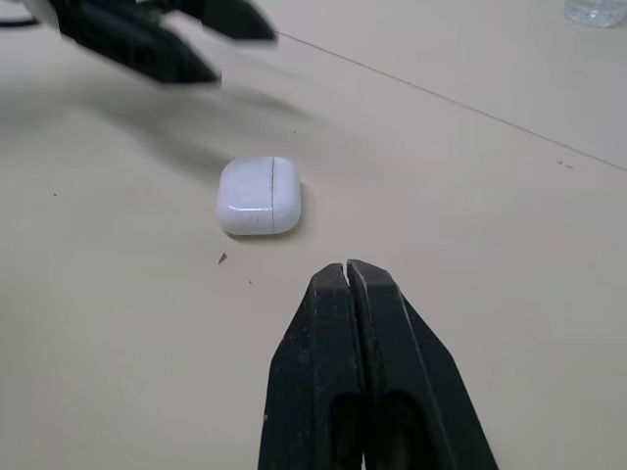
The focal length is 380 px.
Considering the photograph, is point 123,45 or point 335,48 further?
point 335,48

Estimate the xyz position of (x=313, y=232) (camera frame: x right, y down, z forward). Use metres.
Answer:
(0.000, -0.002, 0.201)

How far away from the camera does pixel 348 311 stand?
0.070 metres

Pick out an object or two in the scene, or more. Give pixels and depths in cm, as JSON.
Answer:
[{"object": "case", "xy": [260, 196], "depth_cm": 19.0}]

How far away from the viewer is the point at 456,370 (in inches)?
2.52

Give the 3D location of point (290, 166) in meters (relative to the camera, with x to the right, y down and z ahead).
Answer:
(-0.013, -0.037, 0.205)

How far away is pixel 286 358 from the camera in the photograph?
64mm

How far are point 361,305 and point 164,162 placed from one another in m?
0.194

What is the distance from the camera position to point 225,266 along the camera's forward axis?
18.8 cm

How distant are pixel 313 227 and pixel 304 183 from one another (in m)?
0.032

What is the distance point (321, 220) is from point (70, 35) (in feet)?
0.503

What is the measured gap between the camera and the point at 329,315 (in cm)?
6.9

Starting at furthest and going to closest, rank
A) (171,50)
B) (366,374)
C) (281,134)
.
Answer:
(281,134)
(171,50)
(366,374)

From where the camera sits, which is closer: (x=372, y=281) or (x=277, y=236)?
(x=372, y=281)

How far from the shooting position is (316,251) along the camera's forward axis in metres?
0.194

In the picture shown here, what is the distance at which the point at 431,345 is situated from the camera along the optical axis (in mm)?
68

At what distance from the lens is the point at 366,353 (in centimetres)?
6.4
